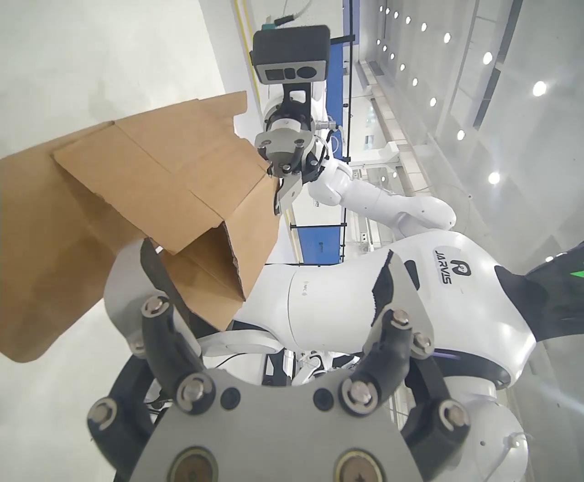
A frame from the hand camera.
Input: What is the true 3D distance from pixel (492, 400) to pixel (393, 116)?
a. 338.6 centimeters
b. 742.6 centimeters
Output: b.
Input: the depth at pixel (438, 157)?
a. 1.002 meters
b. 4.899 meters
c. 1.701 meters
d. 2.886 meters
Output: b.
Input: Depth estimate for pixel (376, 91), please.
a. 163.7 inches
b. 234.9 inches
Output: b.
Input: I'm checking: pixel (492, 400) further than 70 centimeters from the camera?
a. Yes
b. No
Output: b.
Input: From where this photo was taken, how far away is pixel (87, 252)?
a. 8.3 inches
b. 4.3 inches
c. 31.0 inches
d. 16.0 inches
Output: b.
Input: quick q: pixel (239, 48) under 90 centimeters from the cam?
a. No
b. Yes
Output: a.
